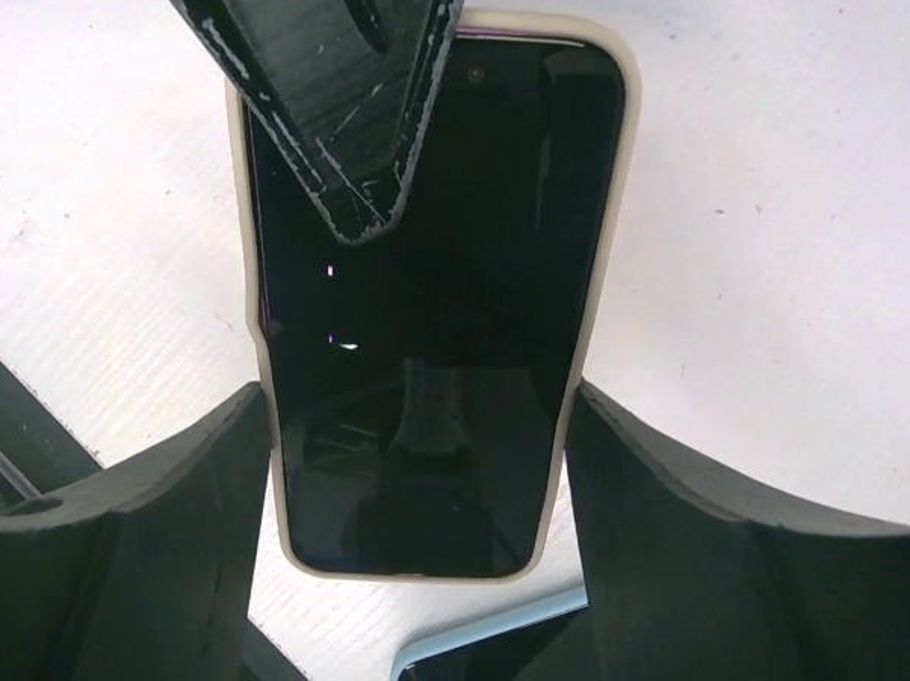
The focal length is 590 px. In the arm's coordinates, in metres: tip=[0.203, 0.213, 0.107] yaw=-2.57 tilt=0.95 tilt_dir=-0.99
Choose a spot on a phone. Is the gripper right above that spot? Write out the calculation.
Phone: at (420, 349)
Going straight down, the gripper lands at: (422, 396)
Offset right in the image ≈ 0.000 m
Offset up in the image ≈ 0.011 m
Image right, in the arm's axes = (cos(yaw), sin(yaw)) = (cos(-2.57), sin(-2.57)) = (-0.841, -0.541)
Image up, in the arm's axes = (-sin(yaw), cos(yaw)) = (0.541, -0.841)
Move = offset right · image right + offset up · image up = 0.000 · (-0.841, -0.541) + 0.011 · (0.541, -0.841) = (0.006, -0.009) m
New position = tip + move = (0.203, 0.213) + (0.006, -0.009) = (0.209, 0.204) m
Length of the move = √(0.006² + (-0.009)²) = 0.011 m
Lined up (within 0.02 m)? 0.011 < 0.02, so yes
